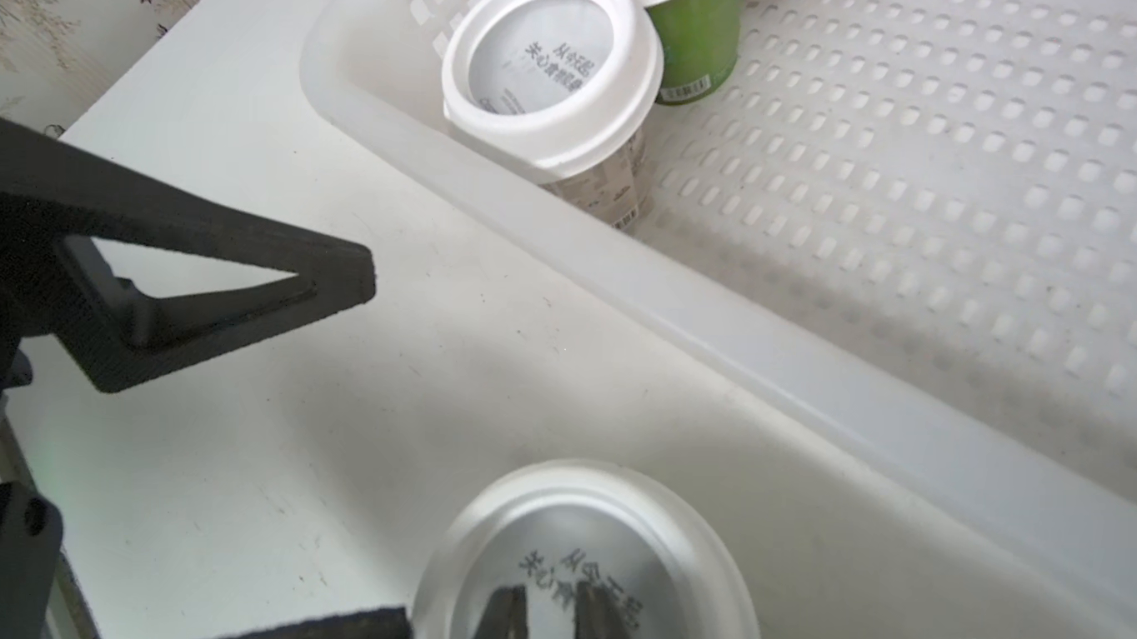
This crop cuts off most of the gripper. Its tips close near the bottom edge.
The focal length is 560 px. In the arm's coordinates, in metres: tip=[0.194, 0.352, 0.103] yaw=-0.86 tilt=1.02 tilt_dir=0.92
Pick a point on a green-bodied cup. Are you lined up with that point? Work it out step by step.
Green-bodied cup: at (696, 18)
Going straight down, the gripper lands at: (554, 618)
Gap right in the image ≈ 0.046 m
Gap up in the image ≈ 0.189 m
Image right, in the arm's axes = (cos(yaw), sin(yaw)) = (cos(-0.86), sin(-0.86)) = (0.652, -0.758)
Image up, in the arm's axes = (-sin(yaw), cos(yaw)) = (0.758, 0.652)
Move = gap right × image right + gap up × image up = 0.046 × (0.652, -0.758) + 0.189 × (0.758, 0.652) = (0.173, 0.088) m
Target = tip + move = (0.194, 0.352) + (0.173, 0.088) = (0.367, 0.440) m
Distance to move = √(0.173² + 0.088²) = 0.194 m
Lined up (within 0.02 m)? 0.194 ≥ 0.02, so no
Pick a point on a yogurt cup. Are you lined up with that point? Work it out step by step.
Yogurt cup: at (552, 57)
Going straight down, the gripper lands at: (554, 618)
Gap right in the image ≈ -0.003 m
Gap up in the image ≈ 0.154 m
Image right, in the arm's axes = (cos(yaw), sin(yaw)) = (cos(-0.86), sin(-0.86)) = (0.652, -0.758)
Image up, in the arm's axes = (-sin(yaw), cos(yaw)) = (0.758, 0.652)
Move = gap right × image right + gap up × image up = -0.003 × (0.652, -0.758) + 0.154 × (0.758, 0.652) = (0.115, 0.103) m
Target = tip + move = (0.194, 0.352) + (0.115, 0.103) = (0.309, 0.455) m
Distance to move = √(0.115² + 0.103²) = 0.154 m
Lined up (within 0.02 m)? 0.154 ≥ 0.02, so no
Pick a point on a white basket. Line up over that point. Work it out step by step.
White basket: at (996, 195)
Going straight down, the gripper lands at: (554, 618)
Gap right in the image ≈ 0.137 m
Gap up in the image ≈ 0.126 m
Image right, in the arm's axes = (cos(yaw), sin(yaw)) = (cos(-0.86), sin(-0.86)) = (0.652, -0.758)
Image up, in the arm's axes = (-sin(yaw), cos(yaw)) = (0.758, 0.652)
Move = gap right × image right + gap up × image up = 0.137 × (0.652, -0.758) + 0.126 × (0.758, 0.652) = (0.185, -0.022) m
Target = tip + move = (0.194, 0.352) + (0.185, -0.022) = (0.379, 0.330) m
Distance to move = √(0.185² + (-0.022)²) = 0.186 m
Lined up already (within 0.02 m)? 0.186 ≥ 0.02, so no
